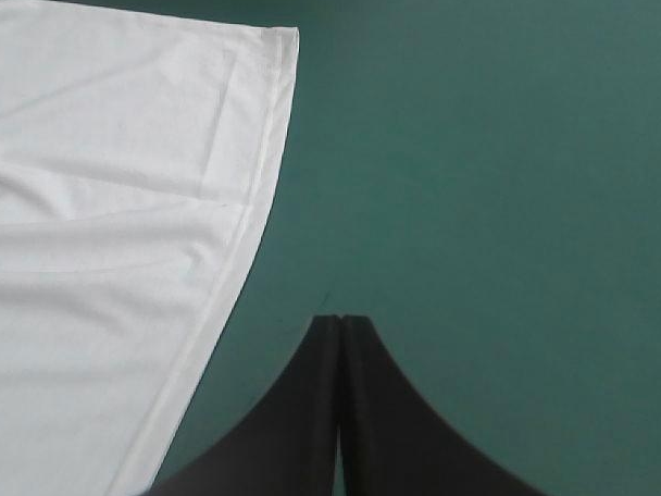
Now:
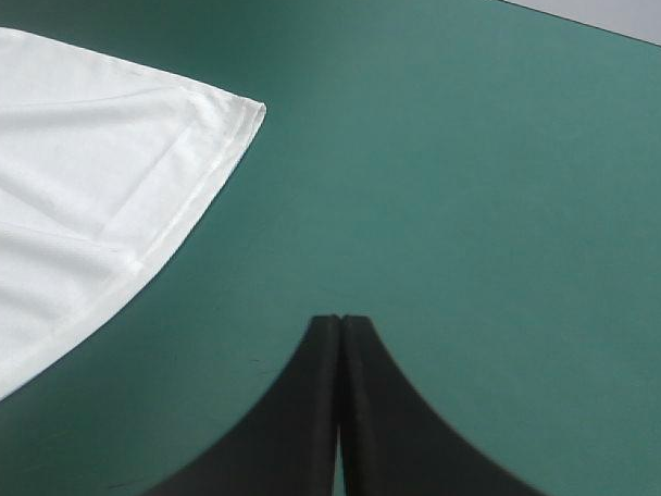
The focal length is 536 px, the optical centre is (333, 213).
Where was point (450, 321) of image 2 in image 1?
[476, 280]
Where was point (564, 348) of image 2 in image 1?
[595, 308]
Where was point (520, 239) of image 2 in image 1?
[549, 199]
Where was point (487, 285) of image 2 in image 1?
[514, 245]
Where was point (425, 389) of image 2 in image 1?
[451, 348]
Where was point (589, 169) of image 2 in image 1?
[622, 126]
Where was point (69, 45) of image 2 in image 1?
[86, 5]
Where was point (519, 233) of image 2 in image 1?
[547, 192]
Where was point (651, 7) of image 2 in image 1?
out of view
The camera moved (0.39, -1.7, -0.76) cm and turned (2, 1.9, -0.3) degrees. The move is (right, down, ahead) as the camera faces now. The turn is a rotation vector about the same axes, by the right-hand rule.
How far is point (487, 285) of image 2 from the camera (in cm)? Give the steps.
Same point in image 1: (514, 245)
Lens distortion: small
Corrected for the turn = (514, 245) rotated by (-2, -1.9, 0.3) degrees = (495, 264)
Shift in y = 264 − 285 = -21 px
Pixels from centre = 264 − 213 = 51 px
Depth = (focal length × move down − pixels from centre × move ahead) ÷ shift = (536 × (-1.7) − 51 × (-0.76)) ÷ (-21) = (-911.2 − (-38.76)) ÷ (-21) = -872.44 ÷ (-21) = 41.5 cm
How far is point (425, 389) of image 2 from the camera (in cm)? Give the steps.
Same point in image 1: (451, 348)
Lens distortion: small
Corrected for the turn = (451, 348) rotated by (-2, -1.9, 0.3) degrees = (433, 368)
Shift in y = 368 − 389 = -21 px
Pixels from centre = 368 − 213 = 155 px
Depth = (focal length × move down − pixels from centre × move ahead) ÷ shift = (536 × (-1.7) − 155 × (-0.76)) ÷ (-21) = (-911.2 − (-117.8)) ÷ (-21) = -793.4 ÷ (-21) = 37.8 cm
